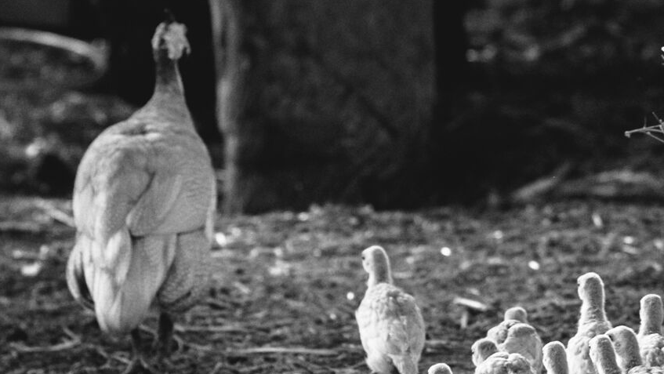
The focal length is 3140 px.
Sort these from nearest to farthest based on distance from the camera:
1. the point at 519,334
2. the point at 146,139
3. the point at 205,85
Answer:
the point at 519,334 < the point at 146,139 < the point at 205,85

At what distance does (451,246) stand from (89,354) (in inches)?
126

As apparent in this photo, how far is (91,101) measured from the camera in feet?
83.4

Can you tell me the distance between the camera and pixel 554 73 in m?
23.2

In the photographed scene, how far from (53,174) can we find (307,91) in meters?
3.26

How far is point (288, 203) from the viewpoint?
18.7m

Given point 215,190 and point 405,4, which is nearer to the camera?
point 215,190

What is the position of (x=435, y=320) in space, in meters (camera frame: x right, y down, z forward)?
(0.46, 0.59, 13.95)

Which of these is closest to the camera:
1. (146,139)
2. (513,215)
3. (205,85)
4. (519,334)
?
(519,334)

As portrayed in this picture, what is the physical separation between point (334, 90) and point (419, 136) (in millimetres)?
795

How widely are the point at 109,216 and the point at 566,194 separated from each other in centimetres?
602

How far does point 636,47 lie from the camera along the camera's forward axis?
2444 centimetres

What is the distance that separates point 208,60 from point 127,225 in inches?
419

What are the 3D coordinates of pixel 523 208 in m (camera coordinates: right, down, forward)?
(1.10, 0.13, 18.04)

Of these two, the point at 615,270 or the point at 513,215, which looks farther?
the point at 513,215

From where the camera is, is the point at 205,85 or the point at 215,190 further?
the point at 205,85

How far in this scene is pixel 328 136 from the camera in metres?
18.5

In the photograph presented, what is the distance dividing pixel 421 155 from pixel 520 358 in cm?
880

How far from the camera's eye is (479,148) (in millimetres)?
19890

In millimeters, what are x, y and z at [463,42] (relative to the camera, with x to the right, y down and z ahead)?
(973, -1066, 23241)

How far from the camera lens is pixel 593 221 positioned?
1714cm

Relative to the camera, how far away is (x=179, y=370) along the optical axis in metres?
13.2

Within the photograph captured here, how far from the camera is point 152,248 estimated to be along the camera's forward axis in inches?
510
